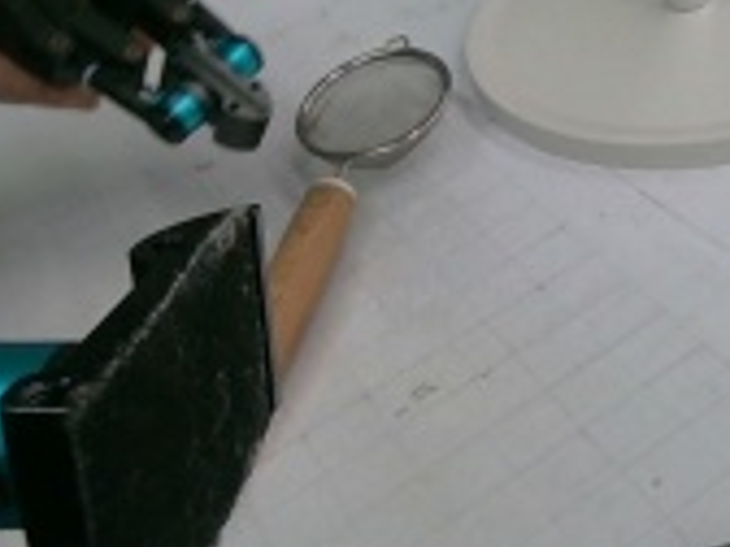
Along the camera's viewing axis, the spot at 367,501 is 28.7 centimetres out.
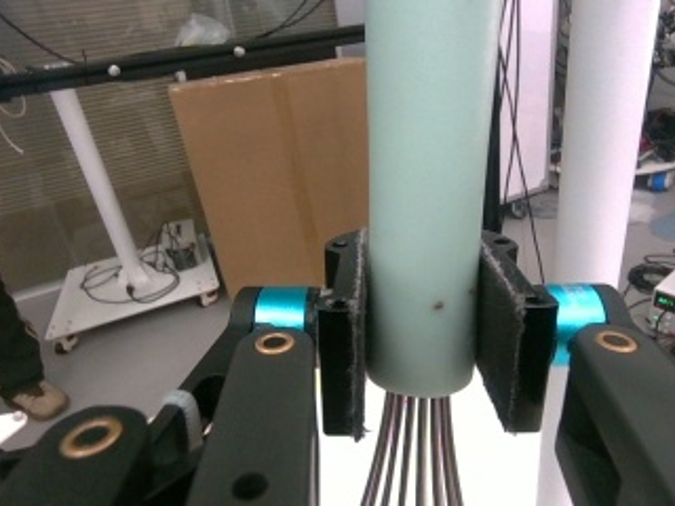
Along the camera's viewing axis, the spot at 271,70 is 163.9 centimetres out.
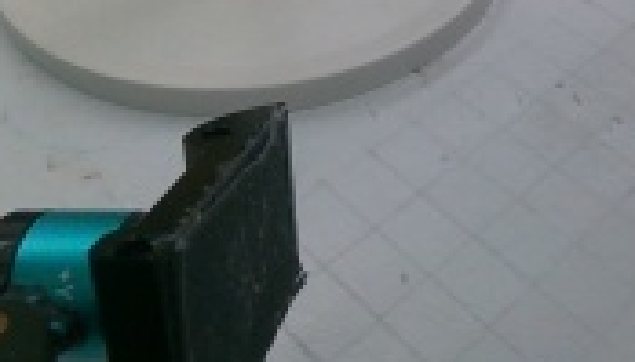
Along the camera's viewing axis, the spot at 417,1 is 29.5 centimetres out.
